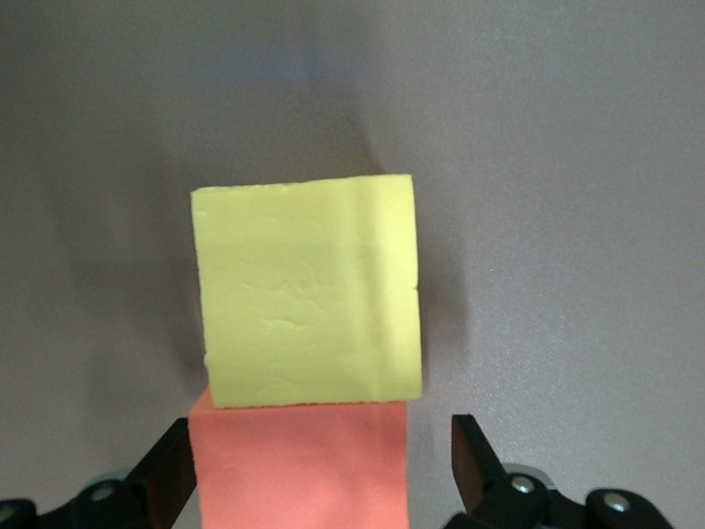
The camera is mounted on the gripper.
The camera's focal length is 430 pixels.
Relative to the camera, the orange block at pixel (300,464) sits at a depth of 4.9 in.
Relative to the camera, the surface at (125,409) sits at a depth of 7.4 in.
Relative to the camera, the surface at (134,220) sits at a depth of 6.9 in.
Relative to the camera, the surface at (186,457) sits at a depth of 5.3 in.
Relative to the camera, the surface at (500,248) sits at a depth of 6.6 in.
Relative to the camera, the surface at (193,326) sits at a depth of 7.0 in.
